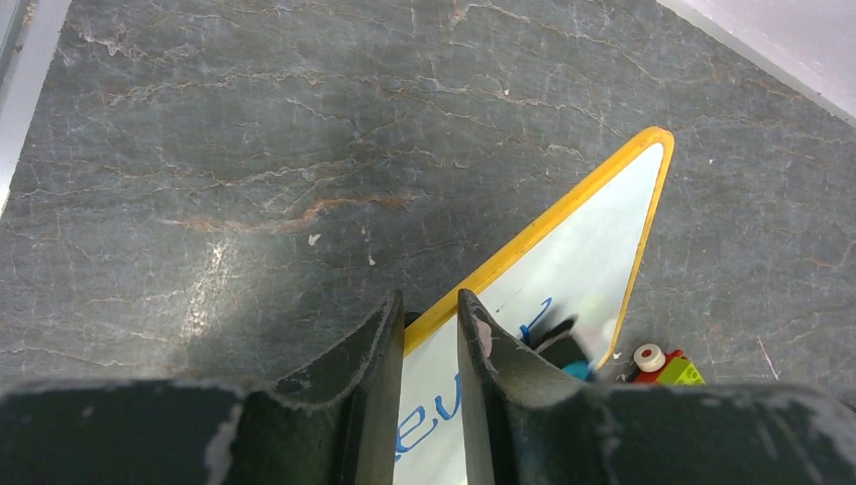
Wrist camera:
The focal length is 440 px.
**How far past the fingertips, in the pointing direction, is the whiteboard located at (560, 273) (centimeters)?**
The forward offset of the whiteboard located at (560, 273) from the gripper's fingertips along the gripper's axis is 3.7 centimeters.

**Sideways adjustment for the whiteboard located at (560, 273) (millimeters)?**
The horizontal offset in the image from the tool tip to the whiteboard located at (560, 273) is 61 millimeters to the right.

